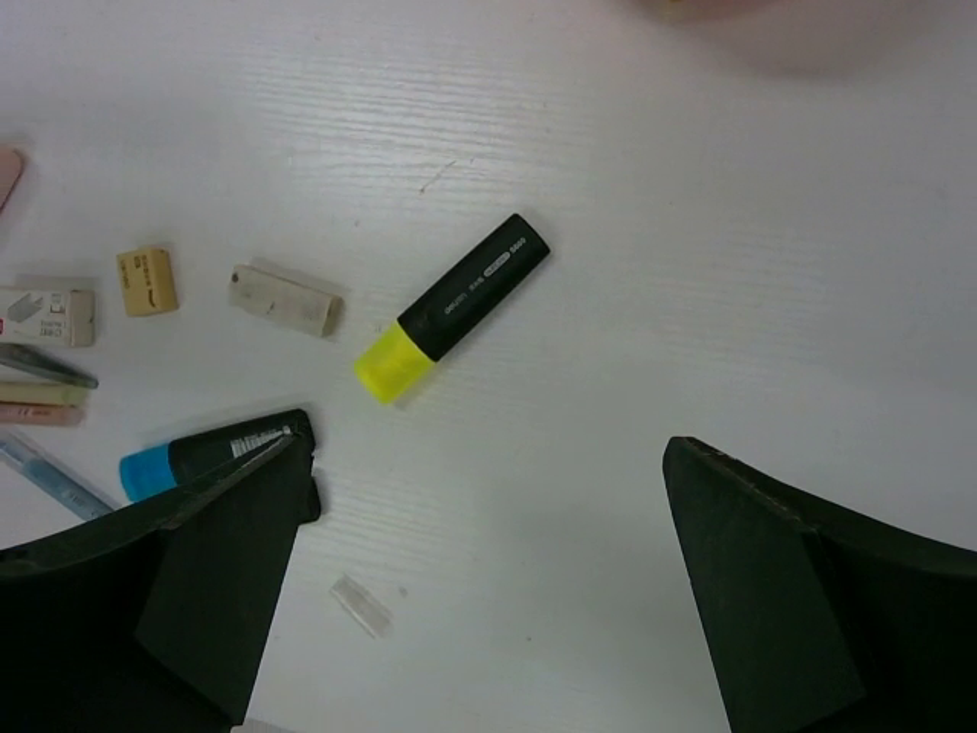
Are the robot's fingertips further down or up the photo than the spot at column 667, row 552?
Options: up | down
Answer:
up
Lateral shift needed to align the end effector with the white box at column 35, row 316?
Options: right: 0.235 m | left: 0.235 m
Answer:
left: 0.235 m
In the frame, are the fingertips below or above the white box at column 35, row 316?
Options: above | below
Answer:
below
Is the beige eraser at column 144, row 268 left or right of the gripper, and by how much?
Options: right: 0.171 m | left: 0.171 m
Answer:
left: 0.171 m
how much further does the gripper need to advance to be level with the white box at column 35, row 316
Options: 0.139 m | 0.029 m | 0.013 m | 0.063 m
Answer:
0.139 m
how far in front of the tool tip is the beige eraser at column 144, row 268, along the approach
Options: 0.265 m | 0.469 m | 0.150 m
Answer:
0.150 m
